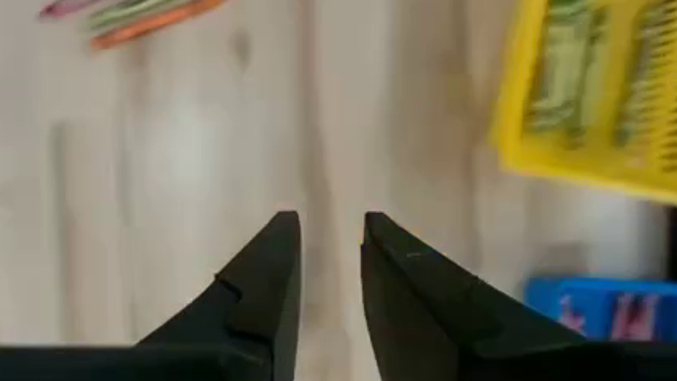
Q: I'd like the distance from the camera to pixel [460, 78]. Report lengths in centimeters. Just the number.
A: 34.1
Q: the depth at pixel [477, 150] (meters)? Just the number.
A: 0.347
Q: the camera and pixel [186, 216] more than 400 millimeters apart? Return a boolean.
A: false
